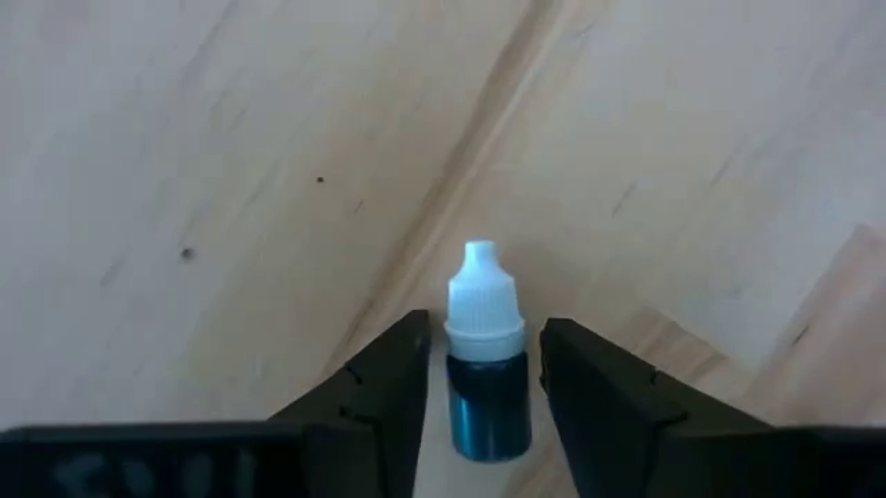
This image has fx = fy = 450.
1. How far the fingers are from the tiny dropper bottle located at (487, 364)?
Close to 2.0cm.
